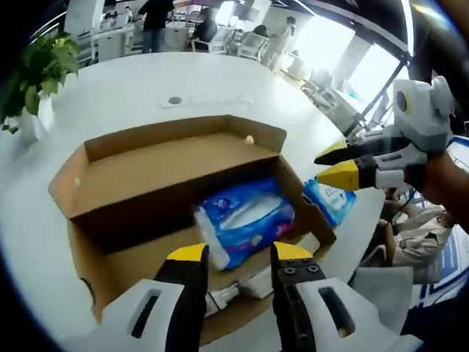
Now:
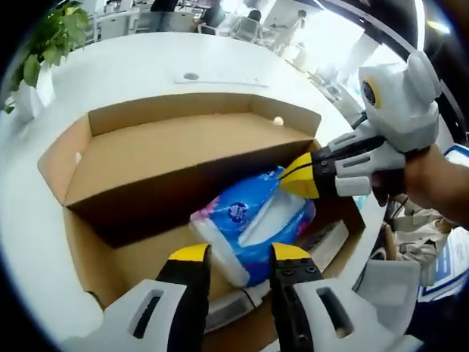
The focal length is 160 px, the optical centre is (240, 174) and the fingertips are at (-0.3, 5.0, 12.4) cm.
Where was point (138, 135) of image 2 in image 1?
[129, 159]
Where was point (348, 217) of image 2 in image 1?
[318, 229]
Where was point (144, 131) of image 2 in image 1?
[134, 155]
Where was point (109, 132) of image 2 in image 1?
[103, 158]
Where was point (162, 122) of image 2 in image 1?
[149, 147]
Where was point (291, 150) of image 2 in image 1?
[259, 166]
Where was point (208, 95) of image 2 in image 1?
[187, 120]
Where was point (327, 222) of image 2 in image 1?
[298, 232]
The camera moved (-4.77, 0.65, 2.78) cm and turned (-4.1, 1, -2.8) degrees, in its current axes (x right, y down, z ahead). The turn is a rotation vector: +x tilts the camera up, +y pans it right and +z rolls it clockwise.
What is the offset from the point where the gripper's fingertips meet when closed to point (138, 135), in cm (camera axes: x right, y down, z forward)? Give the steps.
Same point in image 1: (129, 159)
Lens distortion: too large to triangulate
Depth by eye ~ 16.2 cm
Right of the camera ~ -12.4 cm
Down from the camera ~ -4.8 cm
Offset = (right, down, depth) - fingertips = (-12.4, -4.8, 16.2) - (-0.3, 5.0, 12.4) = (-12.1, -9.8, 3.8) cm
Between the fingers? no
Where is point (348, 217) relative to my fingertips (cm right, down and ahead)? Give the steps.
Same point in image 1: (318, 229)
Lens distortion: too large to triangulate
Depth by eye ~ 18.3 cm
Right of the camera ~ 15.2 cm
Down from the camera ~ 6.1 cm
Offset = (right, down, depth) - fingertips = (15.2, 6.1, 18.3) - (-0.3, 5.0, 12.4) = (15.5, 1.1, 5.9) cm
Between the fingers? no
